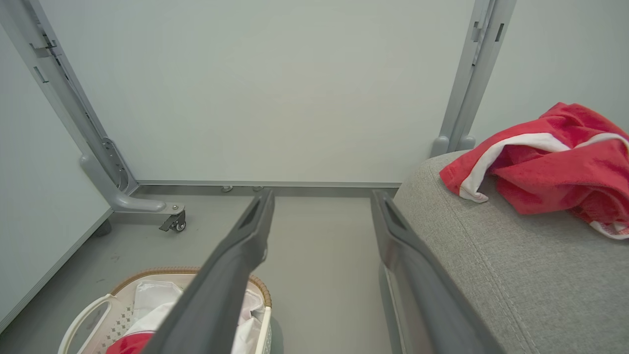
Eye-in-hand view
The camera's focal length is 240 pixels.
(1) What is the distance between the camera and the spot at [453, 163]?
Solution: approx. 32.0 cm
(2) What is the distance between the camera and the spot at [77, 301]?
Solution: approx. 54.4 cm
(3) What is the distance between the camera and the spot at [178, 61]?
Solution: approx. 56.4 cm
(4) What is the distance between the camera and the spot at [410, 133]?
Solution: approx. 63.9 cm
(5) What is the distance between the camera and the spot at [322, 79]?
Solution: approx. 57.4 cm
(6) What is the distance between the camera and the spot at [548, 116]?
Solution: approx. 25.1 cm
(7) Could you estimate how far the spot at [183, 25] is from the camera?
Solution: approx. 51.9 cm
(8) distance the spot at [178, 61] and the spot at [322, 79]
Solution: approx. 34.8 cm
